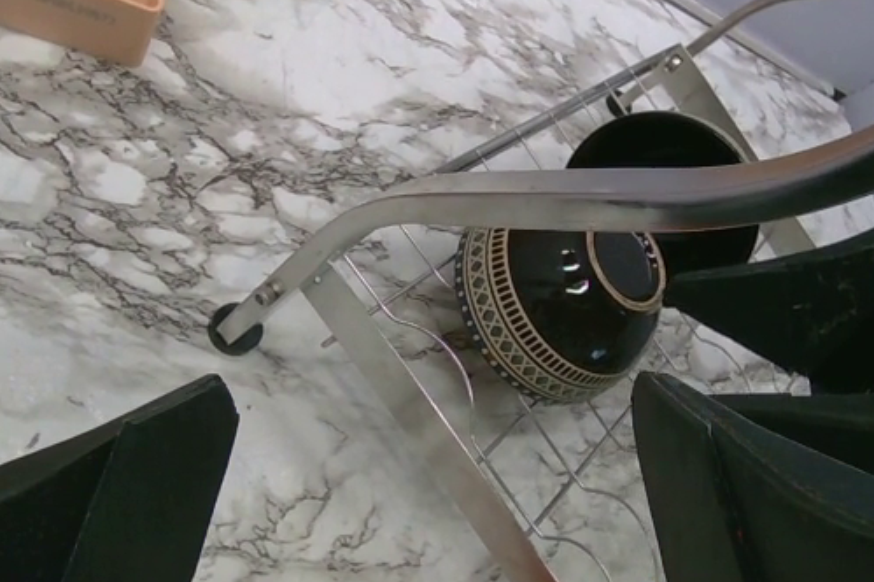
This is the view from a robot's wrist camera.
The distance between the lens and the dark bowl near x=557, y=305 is 0.30 metres.
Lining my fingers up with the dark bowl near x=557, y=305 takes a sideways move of 0.05 metres right.
